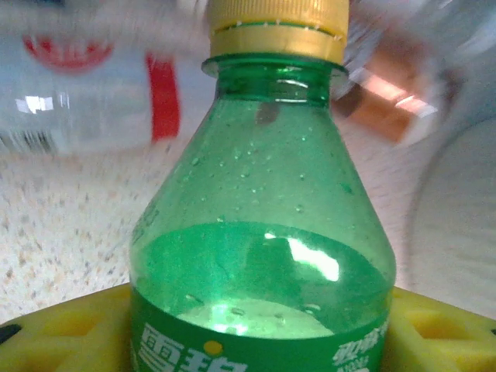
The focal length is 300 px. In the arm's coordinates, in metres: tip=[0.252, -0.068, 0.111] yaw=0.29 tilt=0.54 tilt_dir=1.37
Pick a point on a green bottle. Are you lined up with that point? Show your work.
Green bottle: at (264, 271)
Going straight down, the gripper lands at: (252, 296)
Gap right in the image ≈ -0.009 m, after correcting for the viewing angle (in raw pixels, the point is right of the landing spot)
Gap up in the image ≈ 0.019 m
Image right, in the arm's axes = (cos(yaw), sin(yaw)) = (cos(0.29), sin(0.29)) = (0.958, 0.286)
Image up, in the arm's axes = (-sin(yaw), cos(yaw)) = (-0.286, 0.958)
Move = gap right × image right + gap up × image up = -0.009 × (0.958, 0.286) + 0.019 × (-0.286, 0.958) = (-0.014, 0.016) m
New position = tip + move = (0.252, -0.068) + (-0.014, 0.016) = (0.238, -0.052) m
Length of the move = √((-0.014)² + 0.016²) = 0.021 m
Lined up (within 0.02 m)? 0.021 ≥ 0.02, so no
